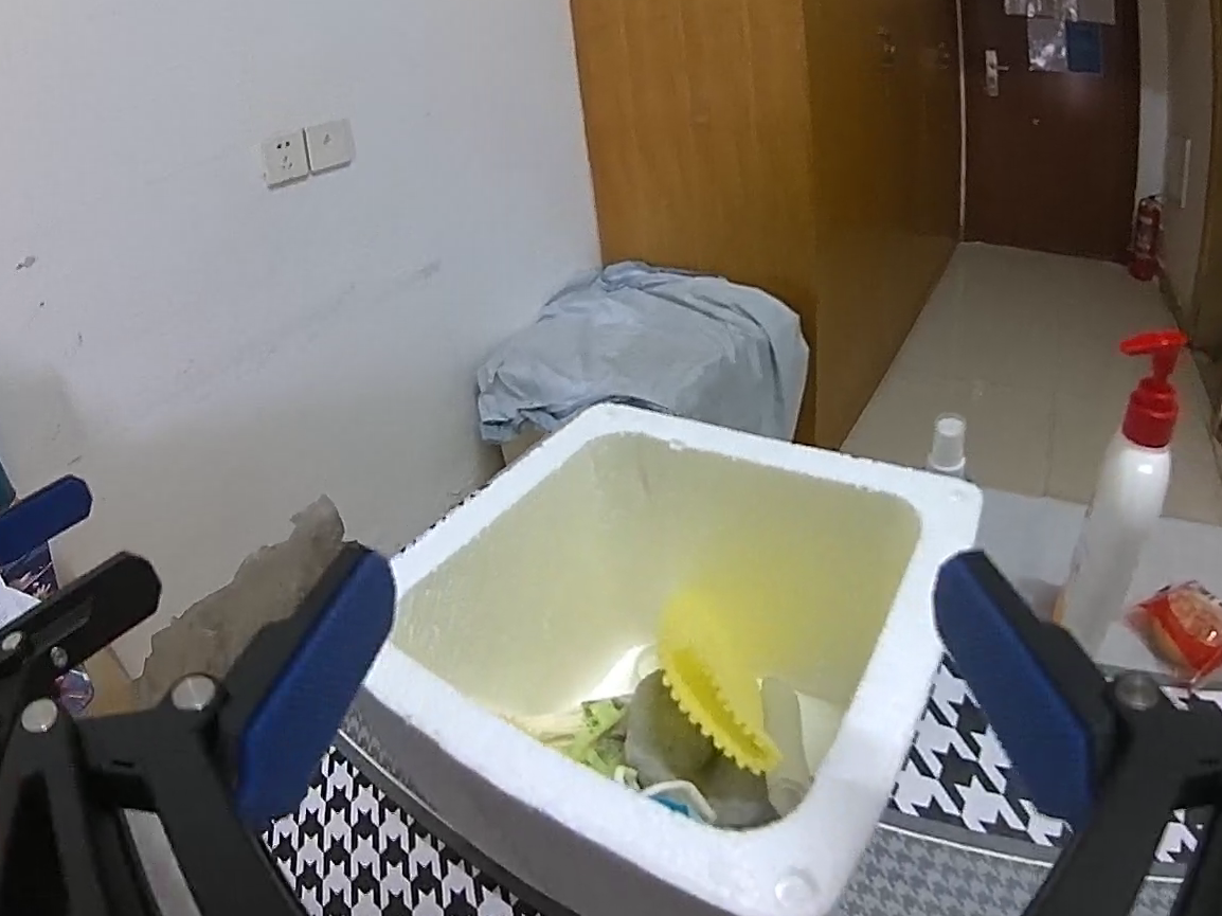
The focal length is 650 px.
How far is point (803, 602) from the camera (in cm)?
26.6
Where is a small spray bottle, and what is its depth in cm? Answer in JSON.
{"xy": [945, 445], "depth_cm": 32.0}
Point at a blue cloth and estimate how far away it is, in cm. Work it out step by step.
Location: (642, 343)
Opposite edges: (490, 352), (808, 349)
Apparent size = sqrt((808 - 490)**2 + (352 - 349)**2) = 318 px
Real size ~ 70.0 cm
Depth = focal length * real size / apparent size = 650 * 70.0 / 318 = 143.1 cm
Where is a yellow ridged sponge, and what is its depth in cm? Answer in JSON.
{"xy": [715, 695], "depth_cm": 21.4}
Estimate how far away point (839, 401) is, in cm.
172.4
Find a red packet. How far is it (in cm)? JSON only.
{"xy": [1191, 626], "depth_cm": 26.7}
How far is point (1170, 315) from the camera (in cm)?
234.7
